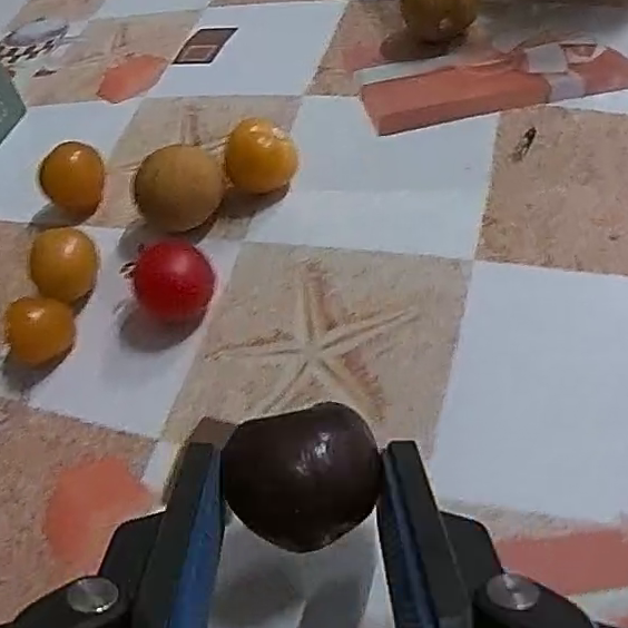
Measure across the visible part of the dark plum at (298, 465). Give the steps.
Real span ≈ 2.5 cm
Endpoints: (286, 413), (318, 549)
Apparent span = √((318 − 286)² + (549 − 413)²) = 140 px
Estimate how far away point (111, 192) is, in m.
0.223
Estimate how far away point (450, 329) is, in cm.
16.2
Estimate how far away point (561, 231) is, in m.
0.170
